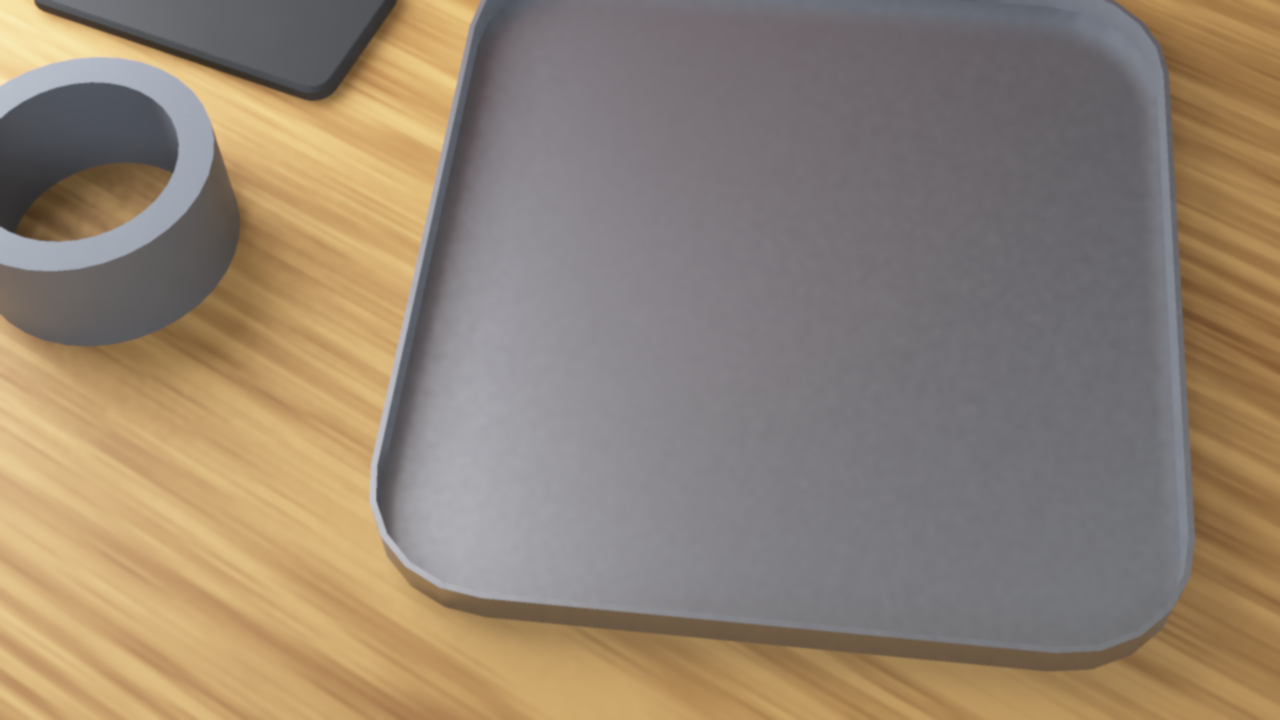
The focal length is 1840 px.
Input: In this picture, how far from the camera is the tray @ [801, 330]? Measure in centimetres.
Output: 68.5 centimeters
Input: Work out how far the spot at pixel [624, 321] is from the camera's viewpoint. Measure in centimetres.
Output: 68.9 centimeters
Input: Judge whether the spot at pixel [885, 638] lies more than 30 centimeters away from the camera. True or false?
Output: True
